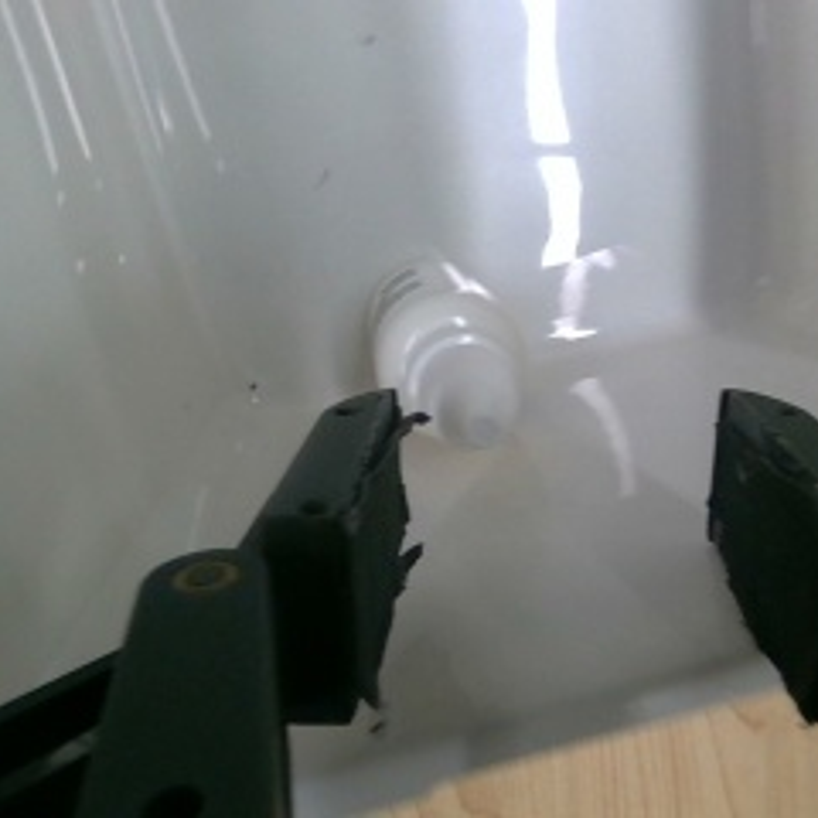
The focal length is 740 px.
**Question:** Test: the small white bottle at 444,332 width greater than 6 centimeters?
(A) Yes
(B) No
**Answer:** (B)

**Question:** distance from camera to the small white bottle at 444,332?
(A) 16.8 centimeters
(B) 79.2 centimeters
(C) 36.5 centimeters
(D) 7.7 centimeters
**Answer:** (A)

